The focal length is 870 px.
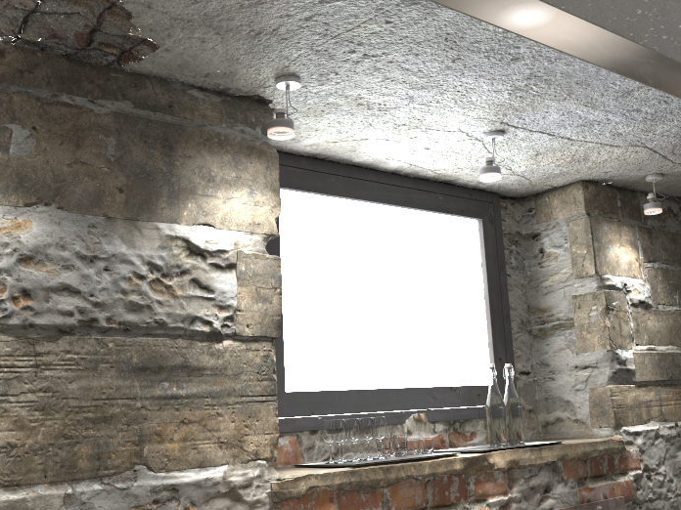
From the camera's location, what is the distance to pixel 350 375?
3.12 meters

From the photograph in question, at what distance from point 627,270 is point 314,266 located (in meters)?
1.46

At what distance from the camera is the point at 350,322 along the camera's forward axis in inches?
125

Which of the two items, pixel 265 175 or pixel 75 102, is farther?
pixel 265 175

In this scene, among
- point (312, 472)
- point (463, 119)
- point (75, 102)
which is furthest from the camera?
point (463, 119)

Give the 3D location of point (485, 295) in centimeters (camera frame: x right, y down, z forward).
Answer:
(62, 17, 364)

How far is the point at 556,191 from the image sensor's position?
148 inches

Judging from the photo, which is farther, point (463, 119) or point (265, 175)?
point (463, 119)

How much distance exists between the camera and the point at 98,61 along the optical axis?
230 cm

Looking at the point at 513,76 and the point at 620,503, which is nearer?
the point at 513,76

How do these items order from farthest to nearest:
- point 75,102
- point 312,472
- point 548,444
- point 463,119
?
point 548,444 → point 463,119 → point 312,472 → point 75,102

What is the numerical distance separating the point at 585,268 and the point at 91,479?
7.36 feet

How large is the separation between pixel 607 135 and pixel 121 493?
6.59 ft

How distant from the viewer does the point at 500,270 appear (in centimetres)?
371

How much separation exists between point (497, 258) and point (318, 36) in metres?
1.80

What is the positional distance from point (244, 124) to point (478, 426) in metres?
1.64

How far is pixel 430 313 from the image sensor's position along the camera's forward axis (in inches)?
135

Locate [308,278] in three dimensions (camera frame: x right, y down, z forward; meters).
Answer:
(-0.11, 0.08, 3.08)

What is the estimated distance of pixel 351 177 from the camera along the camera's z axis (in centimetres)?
326

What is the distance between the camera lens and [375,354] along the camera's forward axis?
321 cm

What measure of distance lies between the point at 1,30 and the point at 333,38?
78 centimetres

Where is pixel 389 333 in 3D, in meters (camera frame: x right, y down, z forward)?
(0.19, 0.30, 3.28)

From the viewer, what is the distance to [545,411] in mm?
3697
